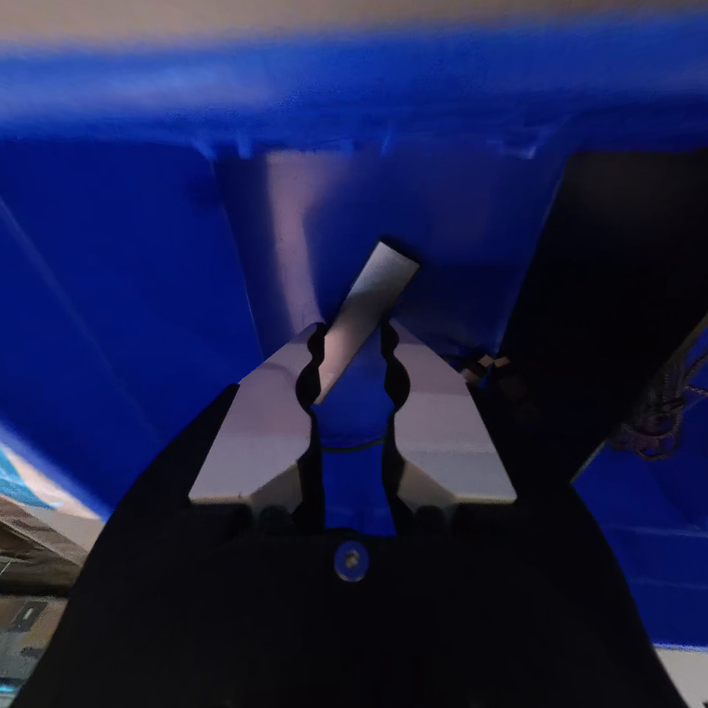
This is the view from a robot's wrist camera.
In terms of depth, which comes first from the camera: the hub at (377, 291) or the black divider at (613, 287)?
[a] the black divider
[b] the hub
[a]
Camera-to-blue bin at (115, 268) range?
[a] 4.0 cm
[b] 7.7 cm
[c] 2.1 cm
[b]
Any idea how far the spot at (205, 317) is from the black divider at (613, 287)?
[a] 27.9 cm
[b] 13.7 cm
[b]
Would you say the spot at (80, 643) is behind the spot at (633, 555), depth-wise, from the camera's view?
[a] No
[b] Yes
[a]
